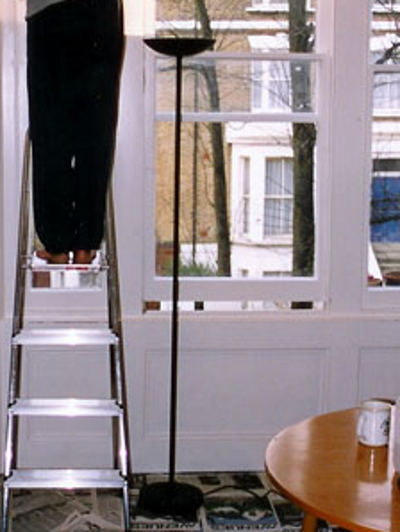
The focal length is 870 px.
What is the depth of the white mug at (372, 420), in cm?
217.8
